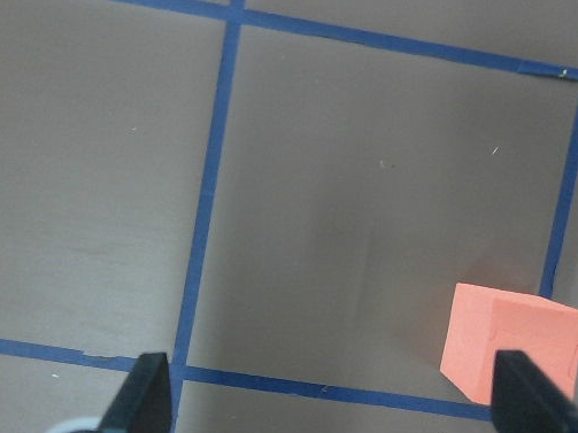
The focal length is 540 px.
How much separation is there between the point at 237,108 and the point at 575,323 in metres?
0.245

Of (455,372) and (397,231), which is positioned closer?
(455,372)

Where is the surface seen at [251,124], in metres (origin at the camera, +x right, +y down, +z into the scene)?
(-0.025, -0.061, 0.358)

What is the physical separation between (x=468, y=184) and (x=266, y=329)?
0.169m

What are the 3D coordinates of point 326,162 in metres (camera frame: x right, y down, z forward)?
(0.025, -0.036, 0.360)

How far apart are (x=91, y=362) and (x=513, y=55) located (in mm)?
350

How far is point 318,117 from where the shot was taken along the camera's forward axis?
35.9cm

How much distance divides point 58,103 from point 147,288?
134mm

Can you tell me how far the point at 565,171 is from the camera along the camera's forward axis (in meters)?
0.367

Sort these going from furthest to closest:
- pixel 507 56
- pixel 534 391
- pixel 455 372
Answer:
pixel 507 56, pixel 455 372, pixel 534 391

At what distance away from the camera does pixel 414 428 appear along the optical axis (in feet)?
1.211

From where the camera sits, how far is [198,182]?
358 mm

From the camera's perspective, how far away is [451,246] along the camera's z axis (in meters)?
0.366

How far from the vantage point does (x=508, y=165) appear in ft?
1.199

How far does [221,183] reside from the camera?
35.8 centimetres

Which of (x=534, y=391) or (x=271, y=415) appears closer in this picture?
(x=534, y=391)

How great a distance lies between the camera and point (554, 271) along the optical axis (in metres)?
0.370

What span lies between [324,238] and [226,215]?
0.067 m

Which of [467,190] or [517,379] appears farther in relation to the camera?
[467,190]

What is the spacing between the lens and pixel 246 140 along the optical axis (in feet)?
1.174

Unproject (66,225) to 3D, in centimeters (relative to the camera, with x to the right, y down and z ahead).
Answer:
(-14.7, 0.6, 35.5)

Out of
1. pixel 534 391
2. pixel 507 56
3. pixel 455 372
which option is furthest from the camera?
pixel 507 56

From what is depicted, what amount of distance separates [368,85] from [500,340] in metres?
0.181
